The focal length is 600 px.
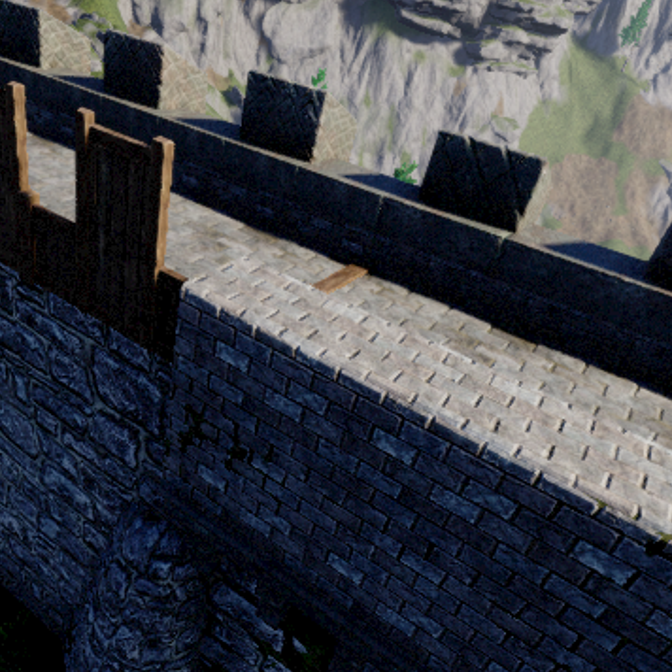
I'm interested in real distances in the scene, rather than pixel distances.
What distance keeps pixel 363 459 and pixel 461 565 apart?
42.3 inches

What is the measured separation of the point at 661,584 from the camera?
4080mm

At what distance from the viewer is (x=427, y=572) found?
498 centimetres

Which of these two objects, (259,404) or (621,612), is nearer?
(621,612)

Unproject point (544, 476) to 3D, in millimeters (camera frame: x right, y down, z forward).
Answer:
(1321, 934, 4200)

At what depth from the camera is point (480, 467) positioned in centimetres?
439

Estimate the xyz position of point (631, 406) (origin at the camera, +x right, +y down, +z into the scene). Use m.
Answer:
(3.16, 0.81, 7.26)

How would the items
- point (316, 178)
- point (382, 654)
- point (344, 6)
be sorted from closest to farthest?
point (382, 654) → point (316, 178) → point (344, 6)

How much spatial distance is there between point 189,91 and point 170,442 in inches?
271

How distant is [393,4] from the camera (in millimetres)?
83343

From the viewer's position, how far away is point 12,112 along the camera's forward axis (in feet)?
19.6

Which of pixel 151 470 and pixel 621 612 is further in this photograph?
pixel 151 470

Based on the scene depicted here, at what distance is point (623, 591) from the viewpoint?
4.22m

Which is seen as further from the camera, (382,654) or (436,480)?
(382,654)

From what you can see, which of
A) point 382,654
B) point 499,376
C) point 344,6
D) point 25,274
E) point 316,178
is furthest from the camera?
point 344,6

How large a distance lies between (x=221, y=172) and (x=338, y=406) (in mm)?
5845

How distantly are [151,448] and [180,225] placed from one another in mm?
3432

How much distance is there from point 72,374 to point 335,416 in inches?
165

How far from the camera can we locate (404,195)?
8556mm

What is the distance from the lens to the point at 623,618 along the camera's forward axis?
14.1ft

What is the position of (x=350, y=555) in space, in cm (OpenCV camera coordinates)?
(10, 196, 535)

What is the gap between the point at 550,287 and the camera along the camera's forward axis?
789 cm

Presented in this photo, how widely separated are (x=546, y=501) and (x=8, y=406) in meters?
7.66
